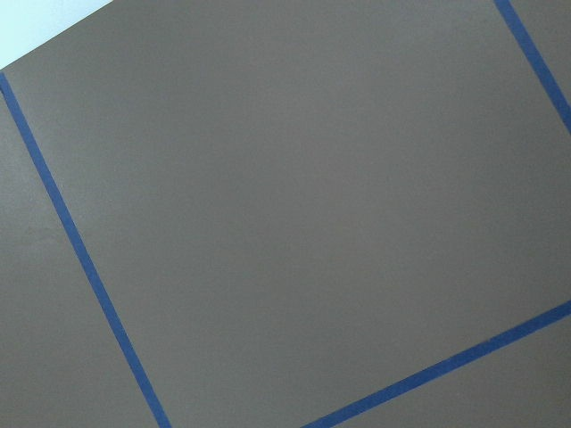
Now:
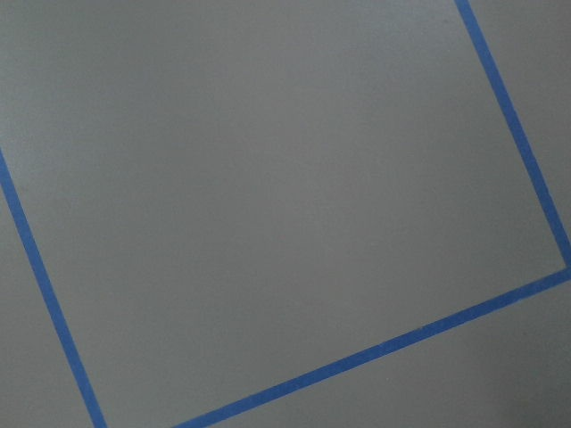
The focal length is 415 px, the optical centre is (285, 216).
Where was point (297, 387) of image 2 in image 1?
[366, 407]
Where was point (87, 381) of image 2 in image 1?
[163, 411]
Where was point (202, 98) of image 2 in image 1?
[244, 129]
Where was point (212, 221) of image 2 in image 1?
[265, 249]
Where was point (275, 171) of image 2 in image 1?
[322, 194]
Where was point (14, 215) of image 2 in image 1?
[81, 259]
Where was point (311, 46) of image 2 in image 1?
[346, 64]
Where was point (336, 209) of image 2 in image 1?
[388, 225]
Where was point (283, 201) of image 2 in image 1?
[333, 222]
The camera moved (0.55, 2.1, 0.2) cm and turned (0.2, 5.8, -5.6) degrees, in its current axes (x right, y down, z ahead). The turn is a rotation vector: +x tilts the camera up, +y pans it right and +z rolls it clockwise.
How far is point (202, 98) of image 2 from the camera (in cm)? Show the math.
Same point in image 1: (244, 129)
Lens distortion: small
Without the rotation = (244, 129) rotated by (-0.2, -5.8, 5.6) degrees = (210, 124)
Shift in y = 124 − 98 = 26 px
Pixels from centre = 124 − 216 = -92 px
Depth = (focal length × move down − pixels from centre × move ahead) / shift = (415 × 2.1 − (-92) × 0.2) / 26 = (871.5 − (-18.4)) / 26 = 889.9 / 26 = 34.2 cm
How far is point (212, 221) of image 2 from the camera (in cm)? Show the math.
Same point in image 1: (265, 249)
Lens distortion: small
Without the rotation = (265, 249) rotated by (-0.2, -5.8, 5.6) degrees = (219, 247)
Shift in y = 247 − 221 = 26 px
Pixels from centre = 247 − 216 = 31 px
Depth = (focal length × move down − pixels from centre × move ahead) / shift = (415 × 2.1 − 31 × 0.2) / 26 = (871.5 − 6.2) / 26 = 865.3 / 26 = 33.3 cm
